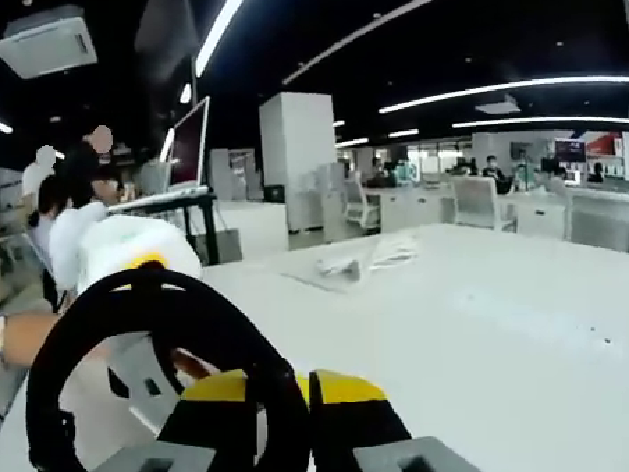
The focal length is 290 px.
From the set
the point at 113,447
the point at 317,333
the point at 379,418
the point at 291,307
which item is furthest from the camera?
the point at 291,307

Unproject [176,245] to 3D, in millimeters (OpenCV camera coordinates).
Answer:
(-84, 6, 165)

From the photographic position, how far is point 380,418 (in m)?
0.073

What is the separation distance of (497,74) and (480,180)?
292.4 cm

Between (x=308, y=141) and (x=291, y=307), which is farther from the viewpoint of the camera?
(x=308, y=141)

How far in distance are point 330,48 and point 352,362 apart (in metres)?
3.991

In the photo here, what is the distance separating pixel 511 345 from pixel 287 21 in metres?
3.577

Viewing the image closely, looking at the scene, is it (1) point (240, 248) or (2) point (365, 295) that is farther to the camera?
(1) point (240, 248)

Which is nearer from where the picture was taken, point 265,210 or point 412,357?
point 412,357

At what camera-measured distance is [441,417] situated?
18.2 cm

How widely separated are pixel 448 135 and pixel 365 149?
167.2cm

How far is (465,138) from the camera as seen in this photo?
4.784m

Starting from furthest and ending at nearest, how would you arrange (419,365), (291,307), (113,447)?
1. (291,307)
2. (419,365)
3. (113,447)

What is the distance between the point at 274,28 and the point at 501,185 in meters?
3.014

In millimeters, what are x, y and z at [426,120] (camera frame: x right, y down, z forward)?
(2151, -2178, 5006)

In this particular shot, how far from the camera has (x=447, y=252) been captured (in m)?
0.635

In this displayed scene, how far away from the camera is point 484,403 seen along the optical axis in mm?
185

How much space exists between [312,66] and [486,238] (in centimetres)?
413.9

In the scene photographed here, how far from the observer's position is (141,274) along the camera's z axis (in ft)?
0.313

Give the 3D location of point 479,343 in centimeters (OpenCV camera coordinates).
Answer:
(18.4, 11.5, 27.3)

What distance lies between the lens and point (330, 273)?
548 millimetres

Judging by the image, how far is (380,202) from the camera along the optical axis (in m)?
3.188

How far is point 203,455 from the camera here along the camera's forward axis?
52 millimetres
